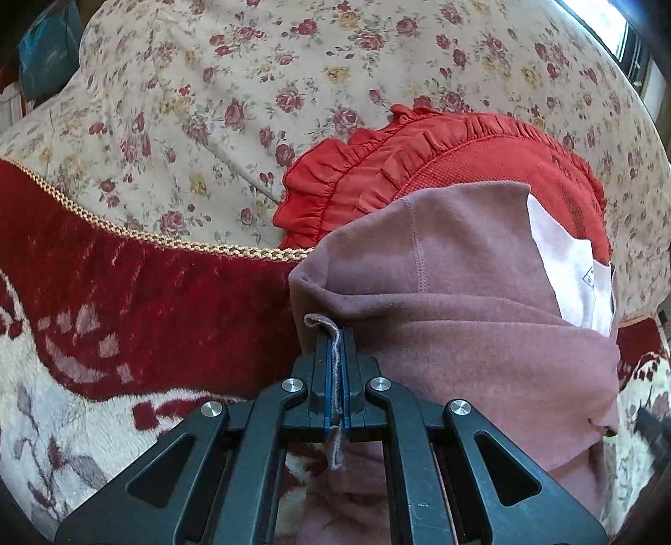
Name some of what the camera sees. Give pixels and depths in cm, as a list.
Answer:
- red-and-cream blanket (126, 294): 14.3 cm
- floral sheet (210, 84): 19.2 cm
- red ruffled garment (378, 168): 15.9 cm

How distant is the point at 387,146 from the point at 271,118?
4.57 inches

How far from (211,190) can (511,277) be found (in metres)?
0.260

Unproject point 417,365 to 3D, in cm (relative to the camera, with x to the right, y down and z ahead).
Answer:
(3.9, 4.2, 11.1)

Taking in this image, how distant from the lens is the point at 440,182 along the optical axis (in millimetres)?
143

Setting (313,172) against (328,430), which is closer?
(328,430)

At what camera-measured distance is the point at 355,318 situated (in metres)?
0.114

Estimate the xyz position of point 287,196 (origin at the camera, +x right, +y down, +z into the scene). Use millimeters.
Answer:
(-36, -63, 199)

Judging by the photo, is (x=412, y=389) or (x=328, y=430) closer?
(x=328, y=430)

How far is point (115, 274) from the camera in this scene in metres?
0.145

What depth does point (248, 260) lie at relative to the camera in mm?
161

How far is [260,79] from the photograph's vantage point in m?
0.197

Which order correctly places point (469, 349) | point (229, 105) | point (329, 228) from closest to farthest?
1. point (469, 349)
2. point (329, 228)
3. point (229, 105)

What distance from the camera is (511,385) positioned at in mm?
103

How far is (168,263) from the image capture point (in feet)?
0.517

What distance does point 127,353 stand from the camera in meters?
0.126

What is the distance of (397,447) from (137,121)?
35.8 centimetres

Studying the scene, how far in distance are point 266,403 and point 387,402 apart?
0.037m
